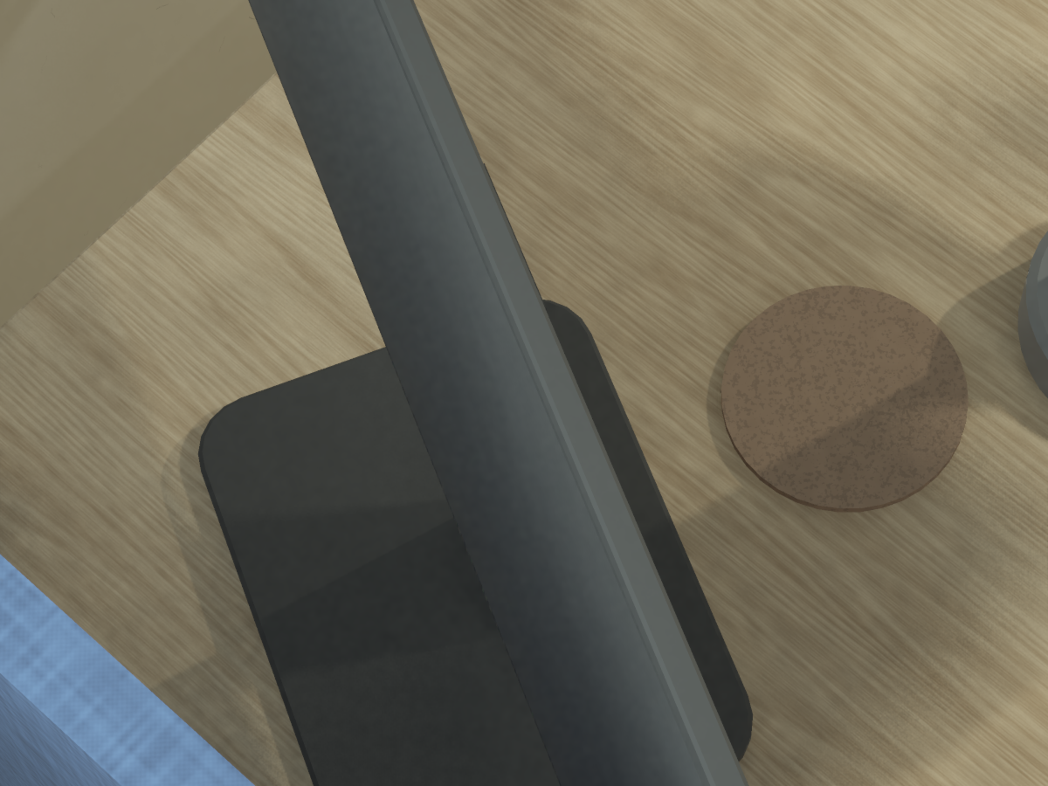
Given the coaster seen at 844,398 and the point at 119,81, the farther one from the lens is the point at 119,81.
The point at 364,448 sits 46 in from the camera.
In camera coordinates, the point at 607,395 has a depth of 46 in.
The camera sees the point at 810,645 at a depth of 44 in.
